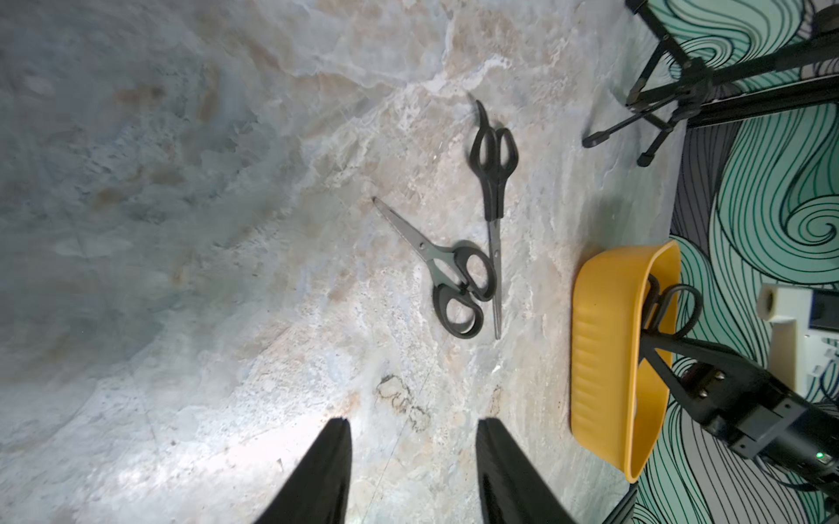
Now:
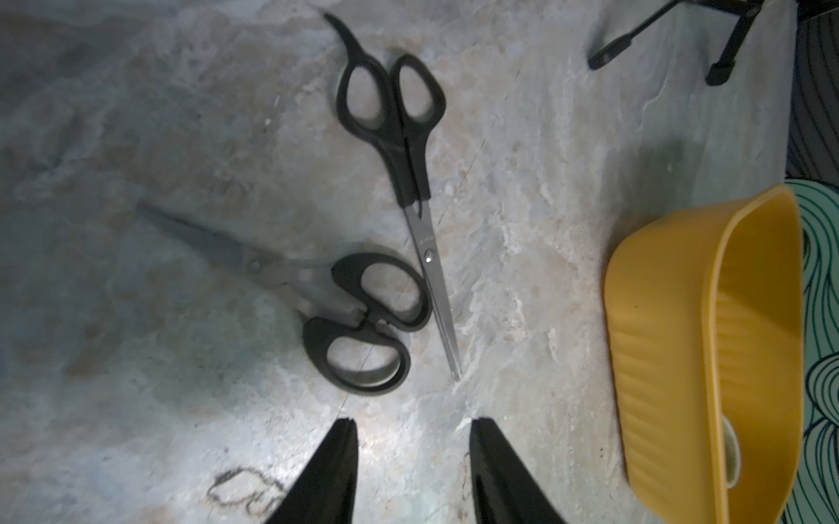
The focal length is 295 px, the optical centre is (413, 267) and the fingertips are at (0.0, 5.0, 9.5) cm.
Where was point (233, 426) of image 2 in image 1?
[394, 347]
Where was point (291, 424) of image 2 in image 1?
[419, 351]
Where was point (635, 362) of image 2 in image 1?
[589, 341]
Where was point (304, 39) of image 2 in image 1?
[457, 108]
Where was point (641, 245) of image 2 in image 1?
[598, 266]
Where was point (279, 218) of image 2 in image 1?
[432, 218]
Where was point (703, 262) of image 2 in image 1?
[636, 281]
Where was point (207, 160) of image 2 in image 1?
[406, 176]
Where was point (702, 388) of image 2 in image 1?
[628, 364]
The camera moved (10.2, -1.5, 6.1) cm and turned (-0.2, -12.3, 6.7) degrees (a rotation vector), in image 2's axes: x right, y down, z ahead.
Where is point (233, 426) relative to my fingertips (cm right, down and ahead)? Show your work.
Same point in image 1: (394, 347)
Lens distortion: small
With the camera's turn undone = (394, 347) rotated by (0.2, 12.3, -6.7) degrees = (467, 345)
Disparity in x = 467 − 233 = 234 px
Pixels from centre = 467 − 413 = 54 px
Depth = (focal length × move right − pixels from centre × move ahead) / disparity = (295 × 10.2 − 54 × 6.1) / 234 = (3009 − 329.4) / 234 = 2679.6 / 234 = 11.5 cm
Right of the camera ≈ -7.1 cm
Down from the camera ≈ 5.8 cm
From the fingertips = (right, down, depth) − fingertips = (-7.1, 5.8, 11.5) − (0.0, 5.0, 9.5) = (-7.1, 0.8, 2.0) cm
Between the fingers? no
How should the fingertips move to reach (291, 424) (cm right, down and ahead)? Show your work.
Same point in image 1: (419, 351)
Lens distortion: small
With the camera's turn undone = (419, 351) rotated by (0.2, 12.3, -6.7) degrees = (494, 347)
Disparity in x = 494 − 291 = 203 px
Pixels from centre = 494 − 413 = 81 px
Depth = (focal length × move right − pixels from centre × move ahead) / disparity = (295 × 10.2 − 81 × 6.1) / 203 = (3009 − 494.1) / 203 = 2514.9 / 203 = 12.4 cm
Right of the camera ≈ -5.1 cm
Down from the camera ≈ 6.2 cm
From the fingertips = (right, down, depth) − fingertips = (-5.1, 6.2, 12.4) − (0.0, 5.0, 9.5) = (-5.1, 1.2, 2.9) cm
Between the fingers? no
